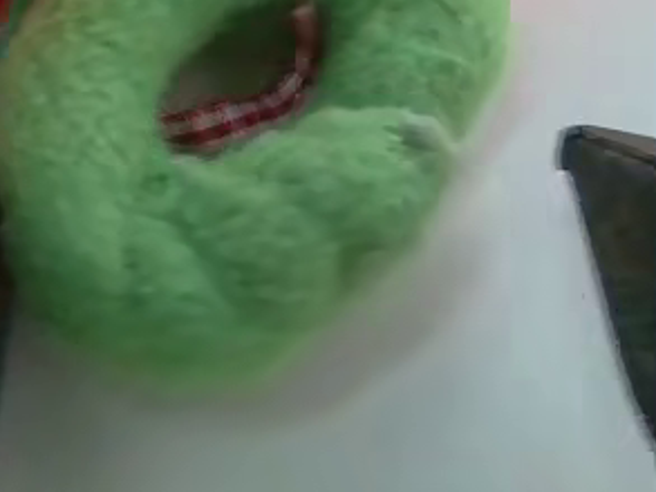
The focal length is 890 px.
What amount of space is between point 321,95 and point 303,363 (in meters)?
0.030

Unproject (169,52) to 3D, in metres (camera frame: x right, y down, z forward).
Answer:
(-0.016, -0.019, 0.086)

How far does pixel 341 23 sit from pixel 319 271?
1.14 inches

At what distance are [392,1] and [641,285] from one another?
0.125 ft

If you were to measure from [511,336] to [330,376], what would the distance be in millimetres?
23

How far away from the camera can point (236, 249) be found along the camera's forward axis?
0.275 ft

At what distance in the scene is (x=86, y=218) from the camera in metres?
0.078

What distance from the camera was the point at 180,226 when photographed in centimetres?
8.3

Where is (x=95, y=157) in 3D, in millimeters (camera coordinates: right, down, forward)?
(-21, -8, 78)

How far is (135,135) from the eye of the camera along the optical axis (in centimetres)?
8.1

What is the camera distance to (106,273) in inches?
3.12

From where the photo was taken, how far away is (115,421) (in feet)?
0.298

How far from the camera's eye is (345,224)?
8.7 centimetres

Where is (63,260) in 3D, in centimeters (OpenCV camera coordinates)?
(-2.4, 0.1, 7.8)

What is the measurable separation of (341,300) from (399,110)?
2.0 centimetres

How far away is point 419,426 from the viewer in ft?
0.337

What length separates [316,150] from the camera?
86 mm
